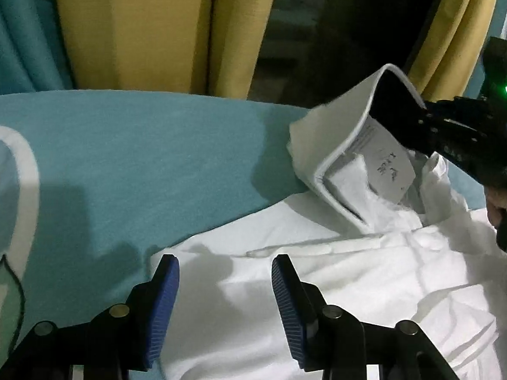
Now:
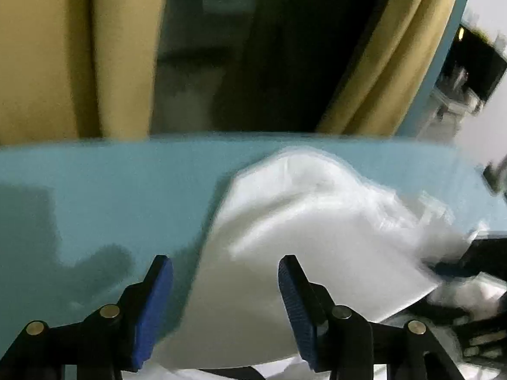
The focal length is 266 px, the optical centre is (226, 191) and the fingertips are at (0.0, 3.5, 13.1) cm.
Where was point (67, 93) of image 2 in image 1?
[190, 61]
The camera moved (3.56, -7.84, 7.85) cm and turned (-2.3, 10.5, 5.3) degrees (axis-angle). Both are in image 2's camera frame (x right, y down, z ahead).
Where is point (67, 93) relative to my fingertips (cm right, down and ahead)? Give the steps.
In image 1: (190, 61)
Lens distortion: too large to triangulate
Depth ~ 21.5 cm
Right of the camera ~ -15.6 cm
Down from the camera ~ -9.7 cm
From the fingertips = (right, down, depth) - fingertips = (-15.6, -9.7, 21.5) - (0.0, 3.5, 13.1) = (-15.6, -13.2, 8.4) cm
Between the fingers? no
